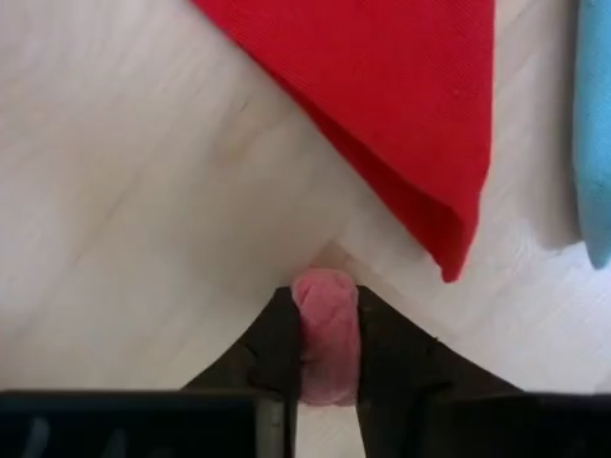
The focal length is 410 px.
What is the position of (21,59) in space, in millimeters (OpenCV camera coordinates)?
(-59, -36, 81)

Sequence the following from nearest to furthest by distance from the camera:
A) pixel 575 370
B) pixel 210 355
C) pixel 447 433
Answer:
1. pixel 447 433
2. pixel 210 355
3. pixel 575 370

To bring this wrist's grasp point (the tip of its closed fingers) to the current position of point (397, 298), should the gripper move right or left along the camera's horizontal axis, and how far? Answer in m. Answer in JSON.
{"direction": "right", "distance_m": 0.023}

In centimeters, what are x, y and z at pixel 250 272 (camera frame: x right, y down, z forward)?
(-1.4, 1.1, 10.2)

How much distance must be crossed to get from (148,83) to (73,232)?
0.127 feet

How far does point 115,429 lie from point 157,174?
6.7cm

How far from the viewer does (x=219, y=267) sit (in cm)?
10.0

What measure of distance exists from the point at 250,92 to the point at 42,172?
0.050 meters

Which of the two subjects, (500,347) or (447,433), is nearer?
(447,433)

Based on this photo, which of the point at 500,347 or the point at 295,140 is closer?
the point at 295,140

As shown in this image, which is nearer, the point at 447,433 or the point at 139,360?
the point at 447,433

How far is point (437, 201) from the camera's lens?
98 millimetres

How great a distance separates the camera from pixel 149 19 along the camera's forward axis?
83 millimetres

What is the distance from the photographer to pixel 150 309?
100 millimetres

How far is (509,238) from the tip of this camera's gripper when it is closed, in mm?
54

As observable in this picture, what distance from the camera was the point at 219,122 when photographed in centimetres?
9.1

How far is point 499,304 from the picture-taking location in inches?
4.57

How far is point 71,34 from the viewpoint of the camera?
0.267ft

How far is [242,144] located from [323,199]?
2.3 cm

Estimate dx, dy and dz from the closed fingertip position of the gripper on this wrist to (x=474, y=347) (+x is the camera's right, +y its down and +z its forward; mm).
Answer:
(46, 13, 9)

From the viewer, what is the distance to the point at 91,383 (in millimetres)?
103

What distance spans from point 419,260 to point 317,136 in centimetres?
4.2

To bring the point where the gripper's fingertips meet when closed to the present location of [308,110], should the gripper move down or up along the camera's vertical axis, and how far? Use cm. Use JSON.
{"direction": "up", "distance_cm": 4.7}

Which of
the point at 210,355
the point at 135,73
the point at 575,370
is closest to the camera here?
the point at 135,73

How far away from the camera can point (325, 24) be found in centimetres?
8.7

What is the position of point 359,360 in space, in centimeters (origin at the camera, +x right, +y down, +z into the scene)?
(1.0, 2.4, 7.6)

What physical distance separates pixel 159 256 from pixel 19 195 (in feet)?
0.111
